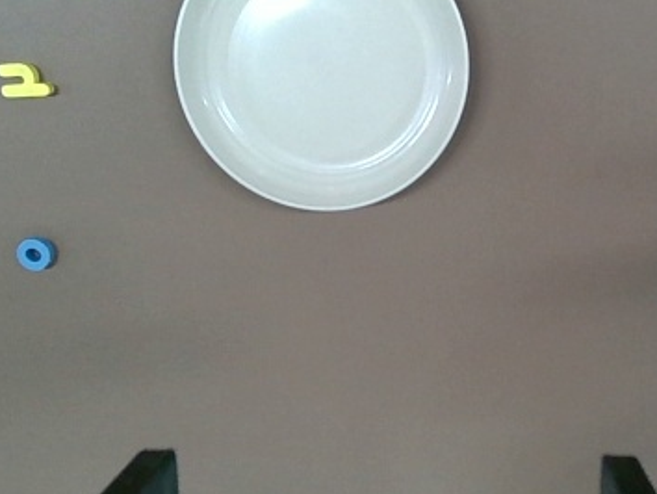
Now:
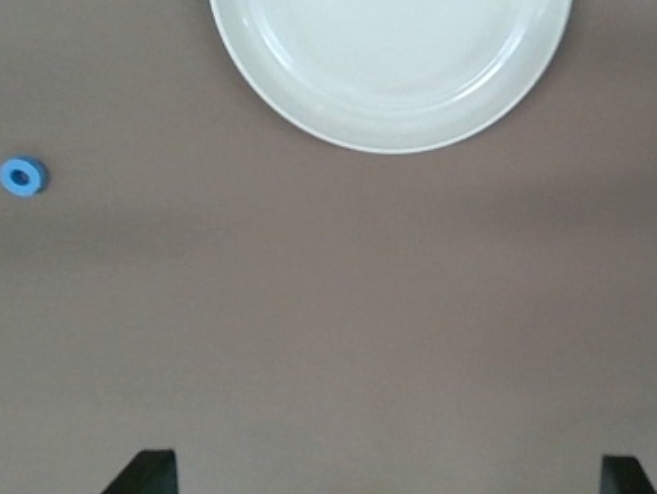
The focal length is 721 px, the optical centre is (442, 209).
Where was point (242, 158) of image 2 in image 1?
[216, 227]
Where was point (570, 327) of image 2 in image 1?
[517, 363]
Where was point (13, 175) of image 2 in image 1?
[28, 253]
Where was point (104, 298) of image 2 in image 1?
[105, 359]
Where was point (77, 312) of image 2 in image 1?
[81, 375]
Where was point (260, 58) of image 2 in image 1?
[224, 140]
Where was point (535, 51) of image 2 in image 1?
[448, 116]
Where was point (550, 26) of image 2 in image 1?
[457, 95]
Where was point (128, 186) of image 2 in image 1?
[123, 257]
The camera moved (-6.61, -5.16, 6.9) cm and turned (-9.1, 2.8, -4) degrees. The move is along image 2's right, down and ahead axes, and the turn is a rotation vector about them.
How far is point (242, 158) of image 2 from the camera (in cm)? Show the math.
In image 1: (216, 227)
Lens distortion: small
With the camera's turn undone = (216, 227) rotated by (9.1, -2.8, 4) degrees = (177, 94)
Disparity in x = 177 − 242 = -65 px
Pixels from centre = 177 − 442 = -265 px
Depth = (focal length × move right − pixels from centre × move ahead) ÷ disparity = (721 × (-6.61) − (-265) × 6.9) ÷ (-65) = (-4765.81 − (-1828.5)) ÷ (-65) = -2937.31 ÷ (-65) = 45.2 cm
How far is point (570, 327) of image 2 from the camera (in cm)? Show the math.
In image 1: (517, 363)
Lens distortion: small
With the camera's turn undone = (517, 363) rotated by (9.1, -2.8, 4) degrees = (474, 249)
Disparity in x = 474 − 570 = -96 px
Pixels from centre = 474 − 442 = 32 px
Depth = (focal length × move right − pixels from centre × move ahead) ÷ disparity = (721 × (-6.61) − 32 × 6.9) ÷ (-96) = (-4765.81 − 220.8) ÷ (-96) = -4986.61 ÷ (-96) = 51.9 cm
